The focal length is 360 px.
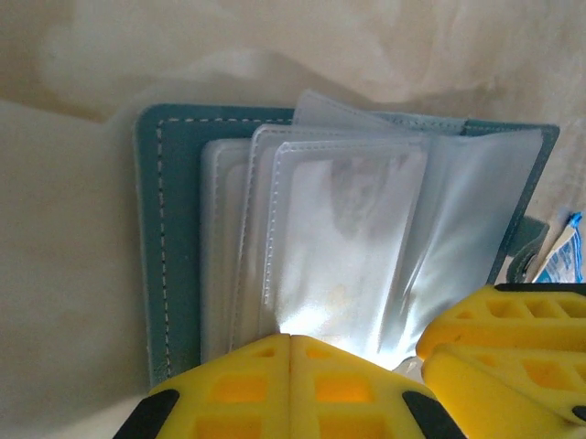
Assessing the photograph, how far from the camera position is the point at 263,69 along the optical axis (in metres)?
0.08

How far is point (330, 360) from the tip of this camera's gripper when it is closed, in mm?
21

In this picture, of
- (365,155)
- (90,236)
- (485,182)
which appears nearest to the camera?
(90,236)

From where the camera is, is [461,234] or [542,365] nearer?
[542,365]

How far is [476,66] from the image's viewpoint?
0.13 meters

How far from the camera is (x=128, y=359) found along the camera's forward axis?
8.2cm

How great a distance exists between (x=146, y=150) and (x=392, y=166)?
0.208 feet

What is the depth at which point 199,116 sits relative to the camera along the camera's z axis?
6.9 centimetres

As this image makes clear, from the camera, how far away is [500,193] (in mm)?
151

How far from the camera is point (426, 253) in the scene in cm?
13.1

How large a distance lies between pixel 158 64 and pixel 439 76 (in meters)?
0.09

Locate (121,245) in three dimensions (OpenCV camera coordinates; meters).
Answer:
(-0.033, 0.005, 0.072)

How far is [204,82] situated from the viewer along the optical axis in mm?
71

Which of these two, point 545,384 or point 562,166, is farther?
point 562,166

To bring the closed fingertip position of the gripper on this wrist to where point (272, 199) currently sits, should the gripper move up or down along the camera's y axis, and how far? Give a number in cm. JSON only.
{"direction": "up", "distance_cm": 3.9}

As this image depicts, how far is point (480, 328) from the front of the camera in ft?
0.39

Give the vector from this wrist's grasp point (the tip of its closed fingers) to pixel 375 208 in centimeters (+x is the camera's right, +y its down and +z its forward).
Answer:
(2.4, -3.8, 0.6)

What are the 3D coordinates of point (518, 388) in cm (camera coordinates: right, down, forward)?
(6.1, 4.3, 9.3)

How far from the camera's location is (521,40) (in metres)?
0.14

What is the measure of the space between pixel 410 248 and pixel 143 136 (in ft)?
0.31

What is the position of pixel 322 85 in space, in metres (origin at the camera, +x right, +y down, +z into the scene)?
(0.009, -0.034, 0.089)

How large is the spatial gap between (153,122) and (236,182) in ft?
0.06

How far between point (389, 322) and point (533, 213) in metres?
0.15

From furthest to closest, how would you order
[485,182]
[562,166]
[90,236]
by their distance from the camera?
1. [562,166]
2. [485,182]
3. [90,236]

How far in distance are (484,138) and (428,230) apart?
0.04 metres

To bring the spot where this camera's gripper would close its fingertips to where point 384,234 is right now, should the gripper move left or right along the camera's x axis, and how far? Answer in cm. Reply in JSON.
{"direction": "right", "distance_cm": 2.8}
